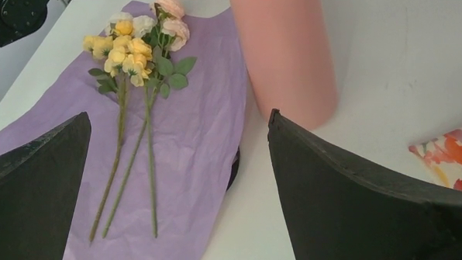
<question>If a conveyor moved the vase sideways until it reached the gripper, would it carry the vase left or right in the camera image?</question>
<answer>Left.</answer>
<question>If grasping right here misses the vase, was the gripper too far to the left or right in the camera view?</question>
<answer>Left.</answer>
